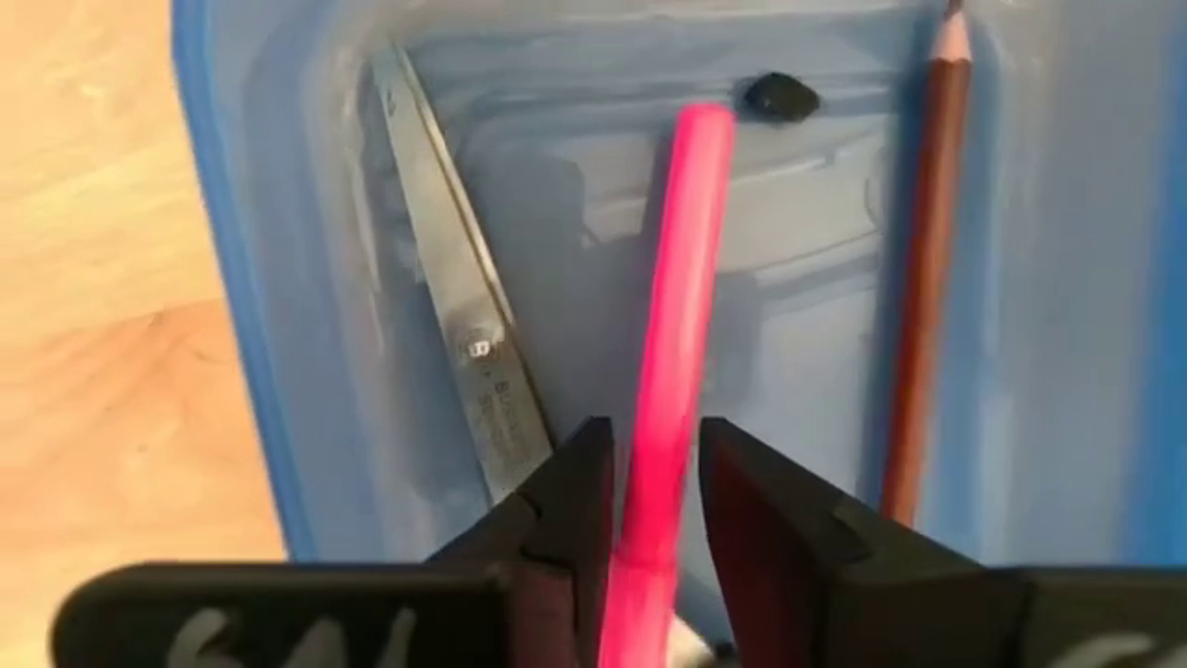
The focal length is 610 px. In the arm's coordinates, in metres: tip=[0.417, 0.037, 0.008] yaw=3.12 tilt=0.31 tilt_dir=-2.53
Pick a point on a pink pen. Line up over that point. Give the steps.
Pink pen: pixel (670, 318)
Spot straight below the gripper: (655, 437)
Gap right in the picture: about 0.001 m
Gap up in the picture: about 0.022 m
Picture right, in the arm's axes = (cos(yaw), sin(yaw)) = (cos(3.12), sin(3.12)) = (-1.000, 0.022)
Picture up, in the arm's axes = (-sin(yaw), cos(yaw)) = (-0.022, -1.000)
Move = gap right * picture right + gap up * picture up = 0.001 * (-1.000, 0.022) + 0.022 * (-0.022, -1.000) = (-0.001, -0.022) m
New position = tip + move = (0.417, 0.037) + (-0.001, -0.022) = (0.416, 0.015) m
Length of the move = sqrt((-0.001)^2 + (-0.022)^2) = 0.022 m
Lined up before the move (within 0.02 m)? 0.022 >= 0.02, so no
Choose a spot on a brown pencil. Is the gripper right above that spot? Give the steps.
Brown pencil: pixel (920, 279)
Spot straight below the gripper: (655, 437)
Gap right in the picture: about 0.051 m
Gap up in the picture: about 0.027 m
Picture right, in the arm's axes = (cos(yaw), sin(yaw)) = (cos(3.12), sin(3.12)) = (-1.000, 0.022)
Picture up, in the arm's axes = (-sin(yaw), cos(yaw)) = (-0.022, -1.000)
Move = gap right * picture right + gap up * picture up = 0.051 * (-1.000, 0.022) + 0.027 * (-0.022, -1.000) = (-0.052, -0.026) m
New position = tip + move = (0.417, 0.037) + (-0.052, -0.026) = (0.365, 0.011) m
Length of the move = sqrt((-0.052)^2 + (-0.026)^2) = 0.058 m
Lined up (within 0.02 m)? 0.058 >= 0.02, so no
